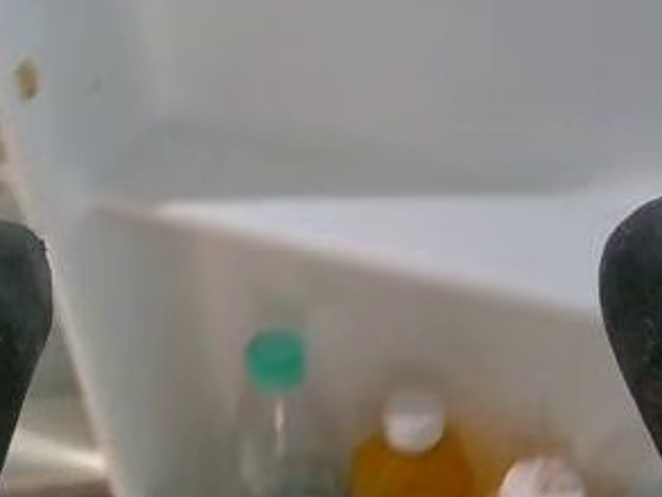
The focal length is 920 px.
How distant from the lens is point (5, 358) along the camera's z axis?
8.8 centimetres

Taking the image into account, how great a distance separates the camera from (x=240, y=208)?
37.7cm

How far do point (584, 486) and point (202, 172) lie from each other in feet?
0.795

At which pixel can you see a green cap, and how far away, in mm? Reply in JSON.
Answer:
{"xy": [276, 360], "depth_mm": 484}

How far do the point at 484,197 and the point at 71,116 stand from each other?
0.177 meters

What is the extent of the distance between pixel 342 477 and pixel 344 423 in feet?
0.137

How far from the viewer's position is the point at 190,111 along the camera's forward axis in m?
0.404

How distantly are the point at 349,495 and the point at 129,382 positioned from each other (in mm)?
141

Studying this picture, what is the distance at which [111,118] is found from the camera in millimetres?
404

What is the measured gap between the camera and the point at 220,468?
1.819 feet

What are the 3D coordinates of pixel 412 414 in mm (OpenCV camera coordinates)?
(40, 82, 465)

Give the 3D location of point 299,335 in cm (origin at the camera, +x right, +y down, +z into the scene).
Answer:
(-1.7, 4.4, 47.8)

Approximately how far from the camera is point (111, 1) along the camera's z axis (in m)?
0.379

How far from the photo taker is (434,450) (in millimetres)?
479

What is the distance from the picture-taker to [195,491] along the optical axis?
549 millimetres
